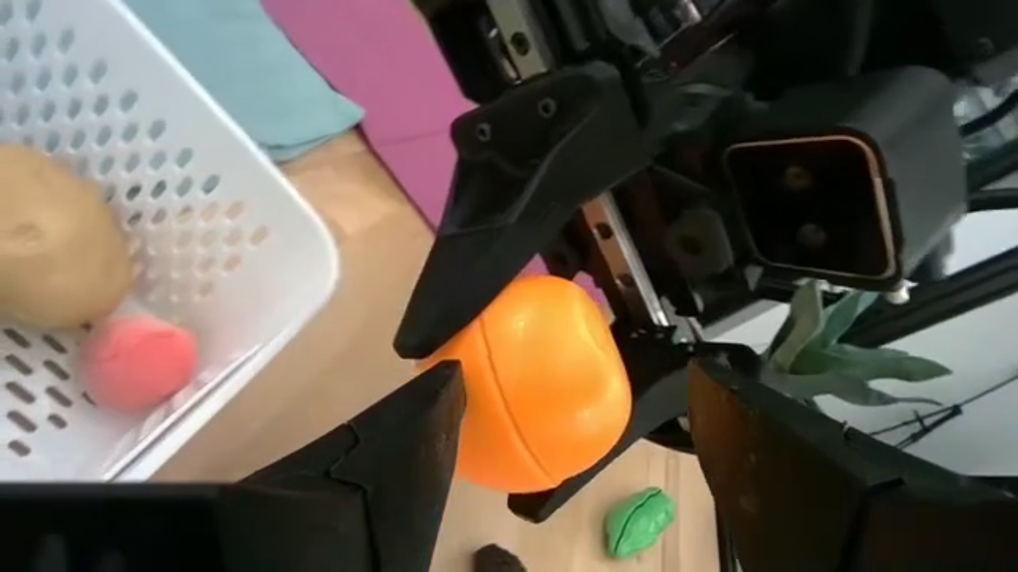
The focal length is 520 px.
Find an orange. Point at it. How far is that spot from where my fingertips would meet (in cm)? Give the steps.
Where the fingertips would meet: pixel (561, 381), depth ≈ 11.0 cm
Orange: pixel (549, 399), depth ≈ 11.4 cm
Forward = object depth − fingertip depth = 11.4 − 11.0 = 0.4 cm
Right of the fingertips ≈ -0.2 cm
Down from the fingertips ≈ 0.5 cm
Straight-line distance = √(forward² + right² + down²) = √(0.4² + (-0.2)² + 0.5²) = 0.7 cm
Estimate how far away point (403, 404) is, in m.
0.085
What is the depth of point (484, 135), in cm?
15.2
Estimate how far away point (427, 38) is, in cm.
54.9
